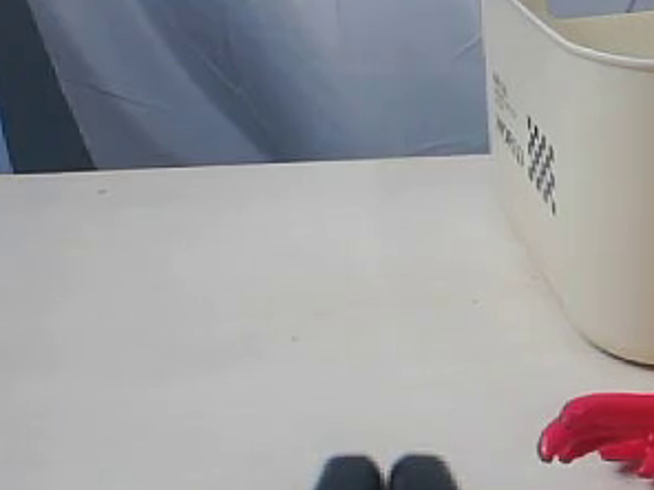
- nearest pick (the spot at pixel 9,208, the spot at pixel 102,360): The spot at pixel 102,360.
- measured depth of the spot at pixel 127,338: 527 mm.
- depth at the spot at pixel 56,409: 480 mm.
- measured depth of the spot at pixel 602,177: 450 mm.
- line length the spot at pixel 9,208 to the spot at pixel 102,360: 196 mm.
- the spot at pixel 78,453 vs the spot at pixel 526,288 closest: The spot at pixel 78,453.
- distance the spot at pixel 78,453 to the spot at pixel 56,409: 36 mm.
